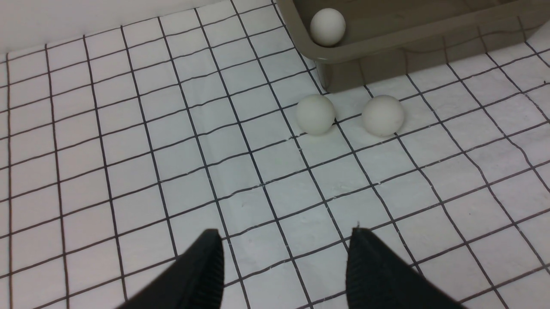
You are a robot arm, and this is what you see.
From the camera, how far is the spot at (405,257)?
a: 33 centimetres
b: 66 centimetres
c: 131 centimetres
a

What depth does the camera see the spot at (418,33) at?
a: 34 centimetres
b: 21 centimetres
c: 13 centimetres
a

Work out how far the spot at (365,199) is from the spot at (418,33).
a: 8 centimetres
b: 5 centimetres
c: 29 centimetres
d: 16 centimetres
d

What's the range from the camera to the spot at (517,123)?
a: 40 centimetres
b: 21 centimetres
a

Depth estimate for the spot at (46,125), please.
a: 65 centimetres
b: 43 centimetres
b

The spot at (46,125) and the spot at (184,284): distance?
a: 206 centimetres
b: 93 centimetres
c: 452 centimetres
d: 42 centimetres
d

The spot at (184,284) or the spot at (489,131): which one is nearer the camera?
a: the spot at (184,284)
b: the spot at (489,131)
a

